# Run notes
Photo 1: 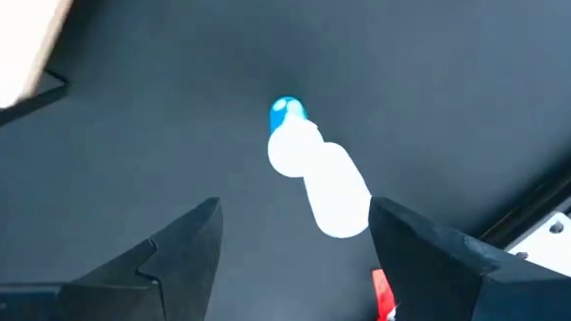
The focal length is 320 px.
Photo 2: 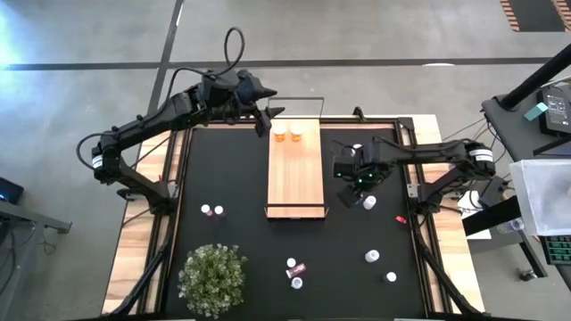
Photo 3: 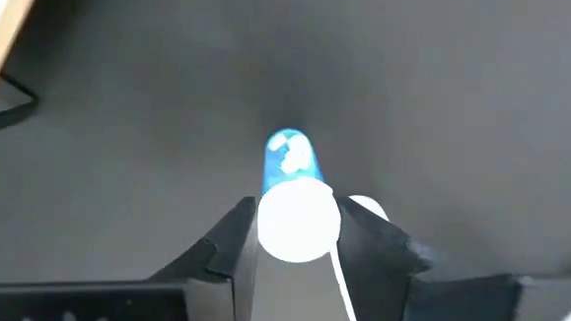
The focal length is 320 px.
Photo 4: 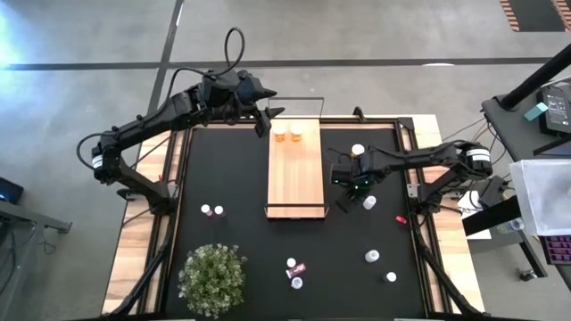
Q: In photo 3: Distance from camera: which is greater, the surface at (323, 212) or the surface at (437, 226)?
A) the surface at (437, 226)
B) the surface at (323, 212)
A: A) the surface at (437, 226)
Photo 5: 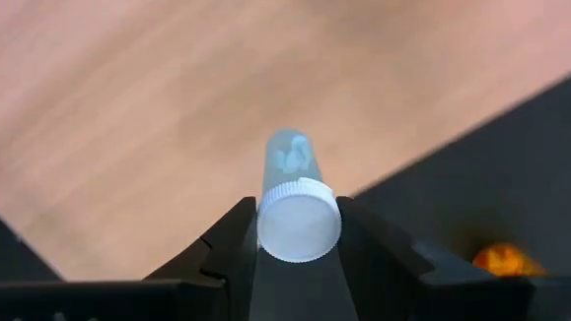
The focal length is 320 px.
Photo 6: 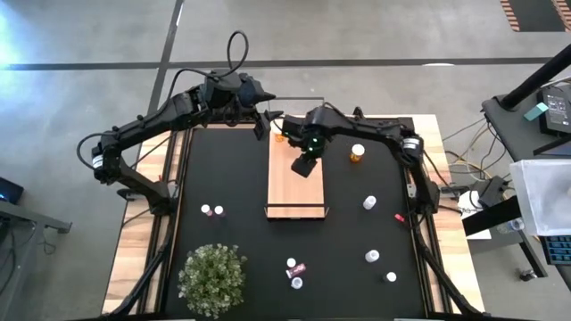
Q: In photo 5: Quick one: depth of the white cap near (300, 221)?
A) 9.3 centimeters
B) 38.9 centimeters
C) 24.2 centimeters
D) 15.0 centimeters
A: A) 9.3 centimeters
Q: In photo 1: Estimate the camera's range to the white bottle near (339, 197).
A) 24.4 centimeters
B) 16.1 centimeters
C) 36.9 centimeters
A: B) 16.1 centimeters
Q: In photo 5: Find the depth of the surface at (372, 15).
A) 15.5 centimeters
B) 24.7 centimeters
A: A) 15.5 centimeters
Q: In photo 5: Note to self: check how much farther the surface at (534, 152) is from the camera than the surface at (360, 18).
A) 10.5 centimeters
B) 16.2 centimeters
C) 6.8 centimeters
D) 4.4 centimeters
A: C) 6.8 centimeters
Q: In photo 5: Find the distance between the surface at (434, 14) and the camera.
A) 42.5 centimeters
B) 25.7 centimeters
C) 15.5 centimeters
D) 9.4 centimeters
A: C) 15.5 centimeters
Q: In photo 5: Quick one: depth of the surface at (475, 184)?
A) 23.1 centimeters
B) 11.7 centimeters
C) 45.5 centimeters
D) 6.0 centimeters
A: A) 23.1 centimeters
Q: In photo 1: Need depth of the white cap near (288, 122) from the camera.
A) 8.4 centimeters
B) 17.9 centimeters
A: B) 17.9 centimeters
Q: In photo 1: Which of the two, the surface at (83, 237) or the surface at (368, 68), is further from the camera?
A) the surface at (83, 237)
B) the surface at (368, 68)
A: A) the surface at (83, 237)
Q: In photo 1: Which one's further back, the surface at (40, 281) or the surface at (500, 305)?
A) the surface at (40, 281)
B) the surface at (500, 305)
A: A) the surface at (40, 281)
